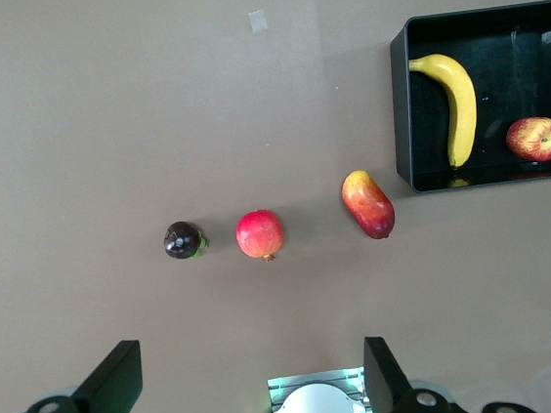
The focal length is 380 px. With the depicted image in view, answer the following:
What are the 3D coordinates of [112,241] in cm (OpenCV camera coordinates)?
(-28.9, 6.2, 67.3)

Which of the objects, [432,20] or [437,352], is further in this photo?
[437,352]

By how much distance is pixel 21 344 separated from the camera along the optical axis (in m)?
0.723

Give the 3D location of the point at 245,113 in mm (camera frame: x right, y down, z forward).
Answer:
(-49, -152, 619)

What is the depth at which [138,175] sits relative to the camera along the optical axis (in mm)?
644

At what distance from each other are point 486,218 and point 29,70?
0.804m

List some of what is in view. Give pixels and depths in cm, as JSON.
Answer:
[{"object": "apple", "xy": [534, 138], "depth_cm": 56.5}, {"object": "banana", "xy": [463, 102], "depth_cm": 57.6}, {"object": "box", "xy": [399, 112], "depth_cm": 58.9}]

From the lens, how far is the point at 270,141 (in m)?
0.630

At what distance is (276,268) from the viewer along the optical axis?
68.4cm

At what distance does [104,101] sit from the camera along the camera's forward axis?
615 mm

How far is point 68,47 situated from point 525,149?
28.80 inches

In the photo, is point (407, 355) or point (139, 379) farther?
point (407, 355)

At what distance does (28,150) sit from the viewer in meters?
0.635

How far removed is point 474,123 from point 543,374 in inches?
20.86

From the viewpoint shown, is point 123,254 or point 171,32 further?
point 123,254

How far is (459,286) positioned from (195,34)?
632 mm

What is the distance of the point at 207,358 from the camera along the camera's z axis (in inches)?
28.69

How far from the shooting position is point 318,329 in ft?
2.338
